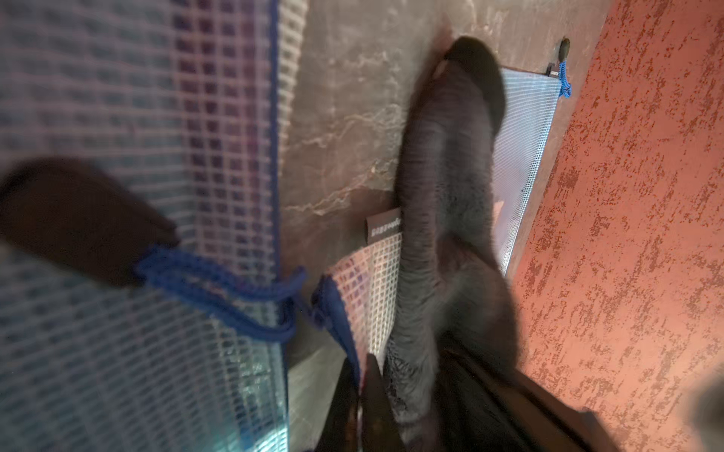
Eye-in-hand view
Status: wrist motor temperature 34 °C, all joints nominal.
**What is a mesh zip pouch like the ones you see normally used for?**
Storing and organising small items.

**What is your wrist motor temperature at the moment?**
My wrist motor temperature is 34 °C.

**What distance is the point at pixel 442,188 from the camera at (centimeters)? Return JSON.**
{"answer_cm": 11.4}

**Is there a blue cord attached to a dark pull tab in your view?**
Yes, a blue cord is attached to a dark pull tab.

**what is the distance from camera to point 617,98 minus the distance to point 209,30
(Unit: centimeters) Return JSON.**
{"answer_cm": 43.4}

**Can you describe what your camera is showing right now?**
I see mesh zip pouches with blue cords and a dark, fuzzy item lying on a grey marbled surface, next to a mottled reddish area.

